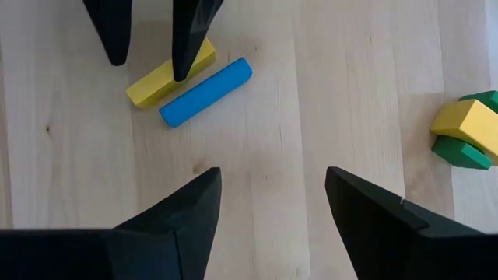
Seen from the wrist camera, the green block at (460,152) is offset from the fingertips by seventeen centimetres to the right.
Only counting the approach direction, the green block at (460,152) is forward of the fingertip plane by nine centimetres.
